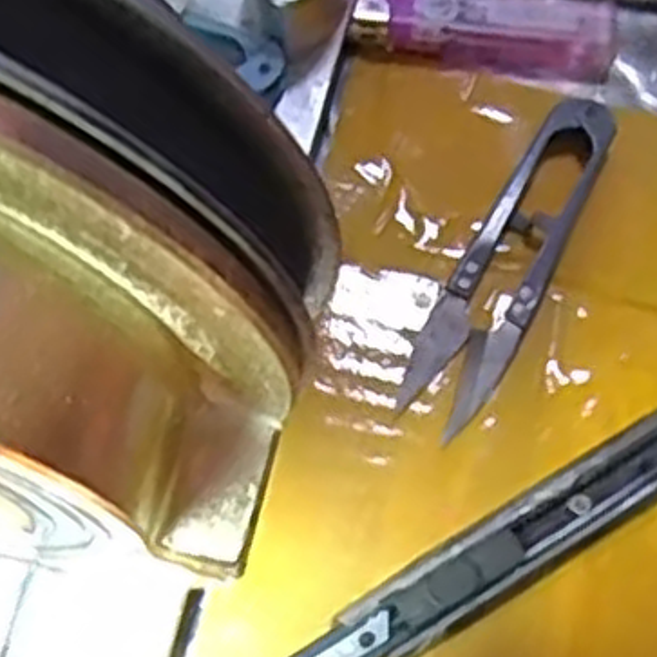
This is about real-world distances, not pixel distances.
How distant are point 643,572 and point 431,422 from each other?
0.061 metres

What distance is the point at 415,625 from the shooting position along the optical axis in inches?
9.87

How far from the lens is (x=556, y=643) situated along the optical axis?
0.844 ft

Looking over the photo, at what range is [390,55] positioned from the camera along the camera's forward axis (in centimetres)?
32.0

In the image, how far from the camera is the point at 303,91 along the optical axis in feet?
0.968

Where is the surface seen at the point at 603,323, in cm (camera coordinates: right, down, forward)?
(7.2, -0.1, 29.2)

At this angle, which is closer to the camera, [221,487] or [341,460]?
[221,487]

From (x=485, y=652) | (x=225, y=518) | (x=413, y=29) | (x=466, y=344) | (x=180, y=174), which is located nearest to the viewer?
(x=180, y=174)

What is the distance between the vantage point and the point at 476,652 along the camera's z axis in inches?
10.00

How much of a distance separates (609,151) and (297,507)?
0.434 feet

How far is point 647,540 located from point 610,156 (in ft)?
0.352

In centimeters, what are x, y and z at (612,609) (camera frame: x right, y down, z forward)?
(6.6, 6.5, 26.2)

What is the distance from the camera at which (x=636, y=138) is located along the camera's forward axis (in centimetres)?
31.5

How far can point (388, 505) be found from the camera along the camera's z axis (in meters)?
0.270

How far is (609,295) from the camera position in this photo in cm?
29.5

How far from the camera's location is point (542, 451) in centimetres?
27.6

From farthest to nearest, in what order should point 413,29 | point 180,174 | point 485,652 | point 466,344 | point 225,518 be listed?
point 413,29, point 466,344, point 485,652, point 225,518, point 180,174

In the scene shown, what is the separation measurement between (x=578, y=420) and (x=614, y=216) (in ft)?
0.199

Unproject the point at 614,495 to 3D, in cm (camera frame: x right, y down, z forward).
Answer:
(6.8, 3.9, 26.7)

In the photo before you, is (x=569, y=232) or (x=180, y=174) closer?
(x=180, y=174)

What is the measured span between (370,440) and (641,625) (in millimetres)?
76

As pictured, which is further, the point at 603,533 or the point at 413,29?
the point at 413,29

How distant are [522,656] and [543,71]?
165mm
